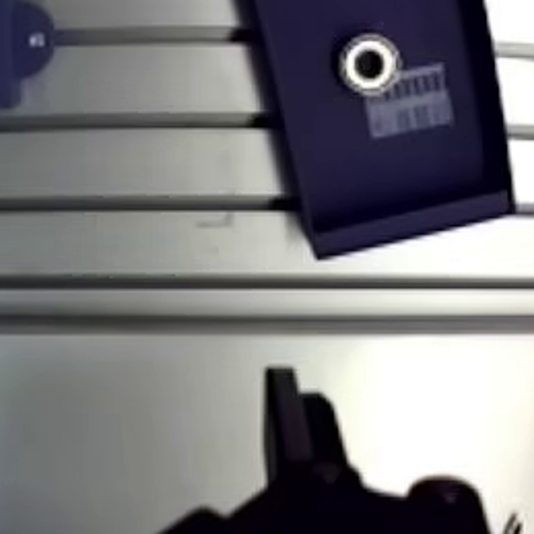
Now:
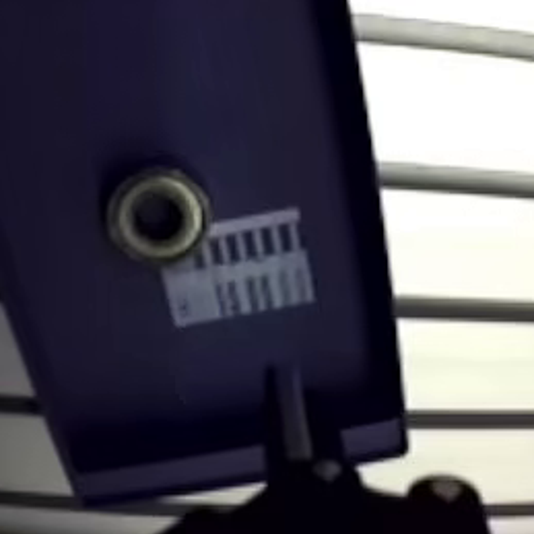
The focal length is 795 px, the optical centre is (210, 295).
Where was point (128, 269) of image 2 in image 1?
[346, 101]
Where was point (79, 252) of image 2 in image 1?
[317, 90]
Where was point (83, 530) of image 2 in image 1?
[295, 307]
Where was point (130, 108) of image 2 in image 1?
[350, 3]
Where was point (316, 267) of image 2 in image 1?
[454, 100]
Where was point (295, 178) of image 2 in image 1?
[442, 46]
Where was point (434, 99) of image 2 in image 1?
[513, 4]
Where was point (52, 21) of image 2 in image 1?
out of view
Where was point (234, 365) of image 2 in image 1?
[407, 165]
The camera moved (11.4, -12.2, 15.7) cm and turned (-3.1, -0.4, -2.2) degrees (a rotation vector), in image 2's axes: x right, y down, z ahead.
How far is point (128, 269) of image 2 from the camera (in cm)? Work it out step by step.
In image 1: (346, 101)
Lens distortion: too large to triangulate
Depth by eye ≈ 27.4 cm
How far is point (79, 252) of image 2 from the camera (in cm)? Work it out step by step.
In image 1: (317, 90)
Lens distortion: too large to triangulate
Depth by eye ≈ 27.1 cm
